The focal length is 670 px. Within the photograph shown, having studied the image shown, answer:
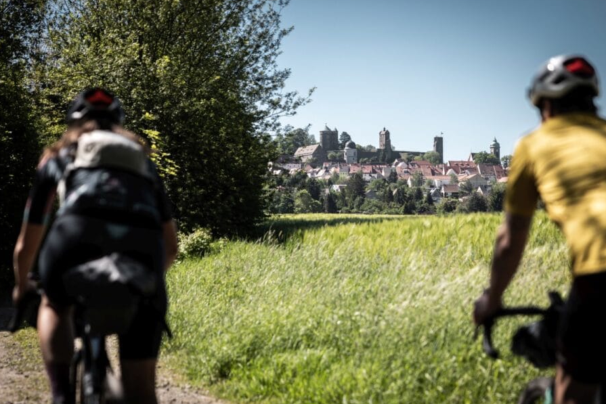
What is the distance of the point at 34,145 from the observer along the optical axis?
20.7 meters

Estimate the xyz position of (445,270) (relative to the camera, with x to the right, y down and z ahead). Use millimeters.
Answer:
(1710, 819, 8092)

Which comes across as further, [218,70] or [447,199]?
[447,199]

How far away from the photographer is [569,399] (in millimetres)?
2217

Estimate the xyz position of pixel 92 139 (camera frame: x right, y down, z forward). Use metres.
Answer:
(-0.86, -0.26, 2.76)

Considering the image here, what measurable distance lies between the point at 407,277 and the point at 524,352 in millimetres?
4742

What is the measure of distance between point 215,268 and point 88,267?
885 centimetres

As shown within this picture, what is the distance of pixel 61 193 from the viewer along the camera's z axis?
9.09ft

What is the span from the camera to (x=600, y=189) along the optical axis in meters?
2.16

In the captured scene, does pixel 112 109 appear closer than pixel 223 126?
Yes

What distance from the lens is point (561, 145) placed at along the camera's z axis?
88.9 inches

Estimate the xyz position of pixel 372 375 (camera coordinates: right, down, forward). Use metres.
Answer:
(0.51, 1.27, 4.93)

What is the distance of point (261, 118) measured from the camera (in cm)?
2614

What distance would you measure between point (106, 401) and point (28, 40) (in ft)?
102

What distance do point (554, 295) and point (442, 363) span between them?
101 inches

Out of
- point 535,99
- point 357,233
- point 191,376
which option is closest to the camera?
point 535,99

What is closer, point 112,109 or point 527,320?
point 112,109

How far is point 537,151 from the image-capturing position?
7.59 ft

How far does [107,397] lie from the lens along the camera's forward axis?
2692 millimetres

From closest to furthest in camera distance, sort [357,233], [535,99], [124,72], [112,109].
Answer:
1. [535,99]
2. [112,109]
3. [357,233]
4. [124,72]

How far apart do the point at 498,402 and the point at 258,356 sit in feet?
8.41

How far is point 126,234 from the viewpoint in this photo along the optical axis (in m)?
2.62

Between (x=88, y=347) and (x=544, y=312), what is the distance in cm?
184
